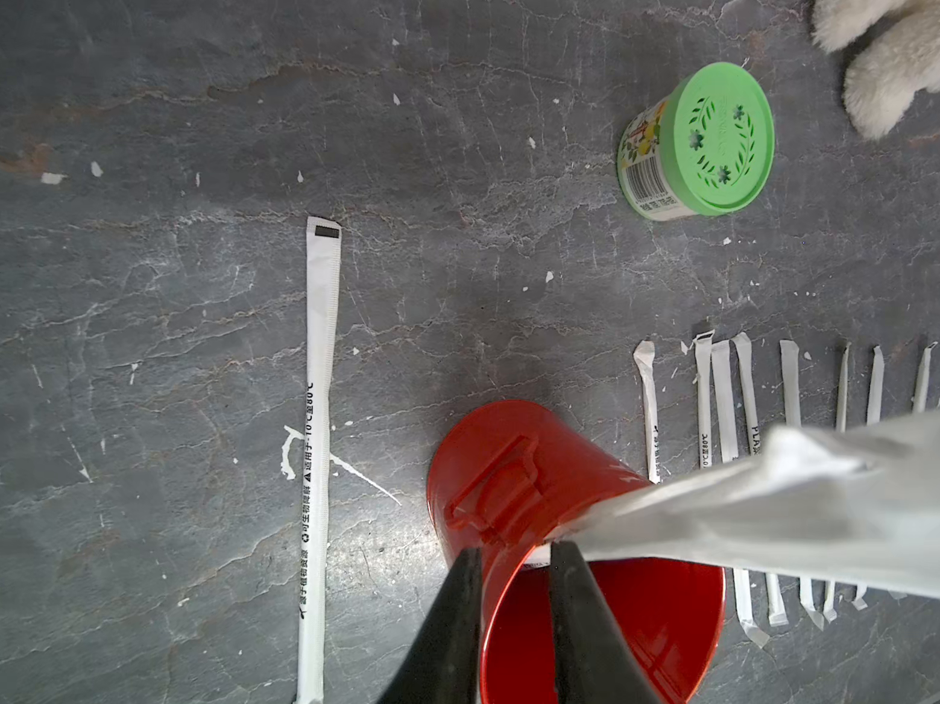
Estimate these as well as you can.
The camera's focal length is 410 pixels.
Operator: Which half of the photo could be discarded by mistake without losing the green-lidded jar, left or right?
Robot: left
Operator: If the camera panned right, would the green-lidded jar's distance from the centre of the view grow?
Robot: no
